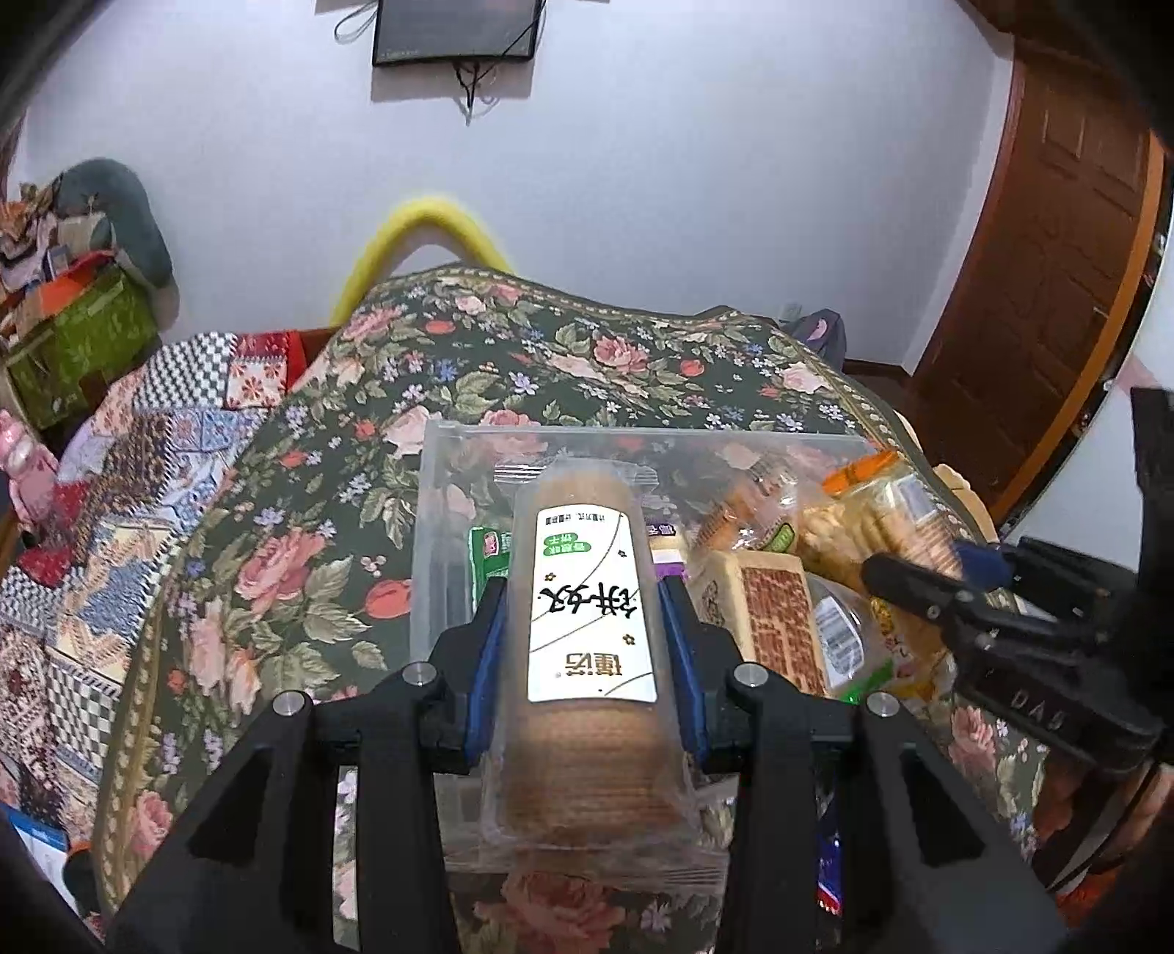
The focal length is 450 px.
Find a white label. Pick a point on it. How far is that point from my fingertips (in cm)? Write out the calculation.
Where the fingertips would meet: pixel (587, 591), depth ~ 13.1 cm
White label: pixel (588, 637), depth ~ 9.2 cm
Ahead = object depth - fingertip depth = 9.2 - 13.1 = -3.9 cm
Right of the fingertips ~ 0.0 cm
Down from the fingertips ~ 0.0 cm
Total distance = sqrt(ahead**2 + right**2 + down**2) = sqrt((-3.9)**2 + 0.0**2 + 0.0**2) = 3.9 cm
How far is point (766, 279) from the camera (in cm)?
139.2
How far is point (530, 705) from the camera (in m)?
0.081
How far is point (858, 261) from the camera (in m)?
1.377
